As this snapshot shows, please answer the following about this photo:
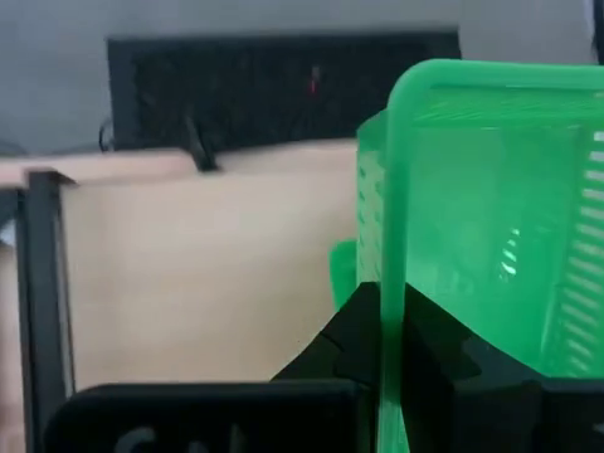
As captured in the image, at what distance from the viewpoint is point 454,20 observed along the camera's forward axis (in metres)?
1.263

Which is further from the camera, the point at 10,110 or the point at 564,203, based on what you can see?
the point at 10,110

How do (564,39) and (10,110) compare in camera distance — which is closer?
(10,110)

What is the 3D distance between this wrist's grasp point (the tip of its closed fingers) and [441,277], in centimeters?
7.5

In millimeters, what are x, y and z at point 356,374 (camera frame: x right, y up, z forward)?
(8, -22, 59)

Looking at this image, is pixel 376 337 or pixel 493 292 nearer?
pixel 376 337

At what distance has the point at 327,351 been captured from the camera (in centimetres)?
6.7

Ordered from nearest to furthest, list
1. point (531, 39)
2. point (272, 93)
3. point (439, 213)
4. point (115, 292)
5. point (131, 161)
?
point (439, 213) < point (115, 292) < point (131, 161) < point (272, 93) < point (531, 39)

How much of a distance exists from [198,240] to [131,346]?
72 millimetres

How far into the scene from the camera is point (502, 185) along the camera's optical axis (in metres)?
0.167

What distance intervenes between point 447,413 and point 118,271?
22.8 cm

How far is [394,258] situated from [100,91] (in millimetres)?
1184

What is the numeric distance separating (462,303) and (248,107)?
1.842 ft

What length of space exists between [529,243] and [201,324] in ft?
0.597

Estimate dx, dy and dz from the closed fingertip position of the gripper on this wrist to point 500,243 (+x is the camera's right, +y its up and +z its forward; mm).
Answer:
(66, 13, 64)

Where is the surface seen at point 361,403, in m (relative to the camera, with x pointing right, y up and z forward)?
(0.005, -0.015, 0.035)

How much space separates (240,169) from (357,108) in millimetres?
361

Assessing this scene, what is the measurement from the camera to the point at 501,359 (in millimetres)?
61

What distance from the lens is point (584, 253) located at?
0.544 ft

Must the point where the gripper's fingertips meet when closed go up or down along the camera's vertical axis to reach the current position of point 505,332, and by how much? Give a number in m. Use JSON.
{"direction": "down", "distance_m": 0.029}

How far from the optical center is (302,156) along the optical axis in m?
0.396

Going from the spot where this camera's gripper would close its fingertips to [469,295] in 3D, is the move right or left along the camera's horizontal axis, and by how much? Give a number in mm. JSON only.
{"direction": "right", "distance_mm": 54}

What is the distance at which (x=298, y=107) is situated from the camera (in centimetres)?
67.2

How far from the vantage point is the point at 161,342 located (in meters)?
0.244

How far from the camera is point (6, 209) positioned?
0.321m

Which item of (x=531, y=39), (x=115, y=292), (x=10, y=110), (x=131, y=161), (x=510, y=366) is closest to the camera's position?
(x=510, y=366)

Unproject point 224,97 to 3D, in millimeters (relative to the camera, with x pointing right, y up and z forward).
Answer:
(-121, 206, 667)
